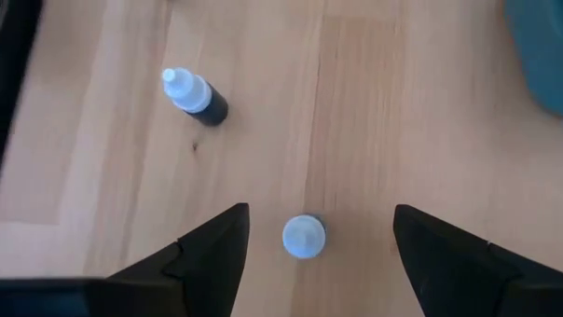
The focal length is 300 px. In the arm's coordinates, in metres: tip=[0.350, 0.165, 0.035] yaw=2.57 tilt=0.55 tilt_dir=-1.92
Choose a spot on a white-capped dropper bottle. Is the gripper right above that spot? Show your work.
White-capped dropper bottle: pixel (302, 235)
Going straight down, the gripper lands at: (329, 218)
Error right in the picture ≈ -0.009 m
Error up in the picture ≈ -0.006 m
Picture right, in the arm's axes = (cos(yaw), sin(yaw)) = (cos(2.57), sin(2.57)) = (-0.841, 0.541)
Picture up, in the arm's axes = (-sin(yaw), cos(yaw)) = (-0.541, -0.841)
Move = error right · picture right + error up · picture up = -0.009 · (-0.841, 0.541) + (-0.006) · (-0.541, -0.841) = (0.011, 0.000) m
New position = tip + move = (0.350, 0.165) + (0.011, 0.000) = (0.361, 0.165) m
Length of the move = √(0.011² + 0.000²) = 0.011 m
Lined up (within 0.02 m)? 0.011 < 0.02, so yes
